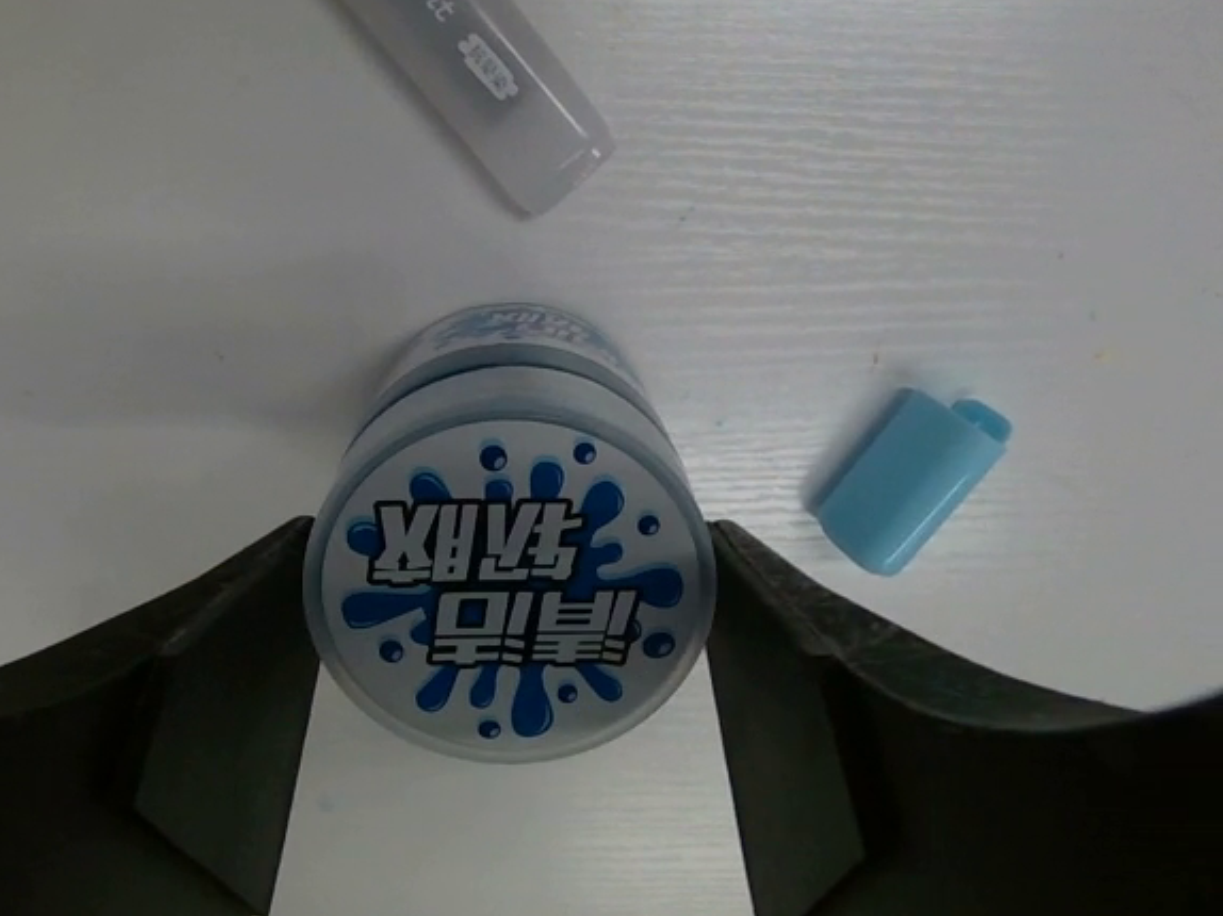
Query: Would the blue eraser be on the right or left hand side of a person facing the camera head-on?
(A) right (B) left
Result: B
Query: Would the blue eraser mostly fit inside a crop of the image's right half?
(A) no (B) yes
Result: B
